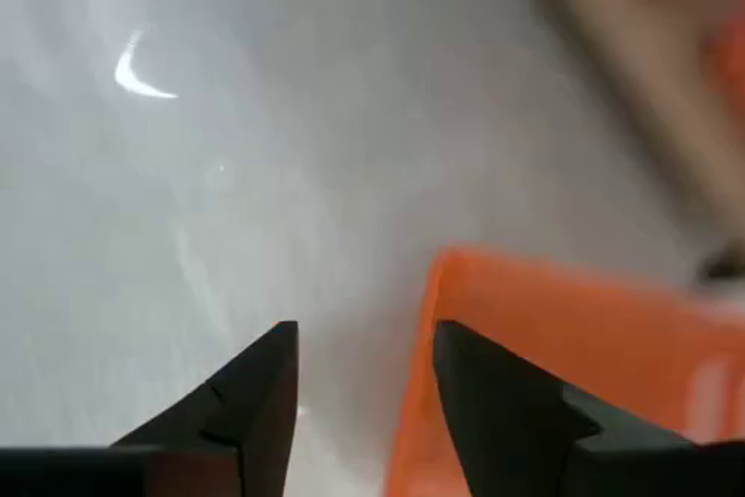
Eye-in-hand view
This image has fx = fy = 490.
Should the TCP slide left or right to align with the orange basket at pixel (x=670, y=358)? Right
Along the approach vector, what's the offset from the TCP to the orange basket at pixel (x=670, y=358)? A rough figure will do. 11 cm
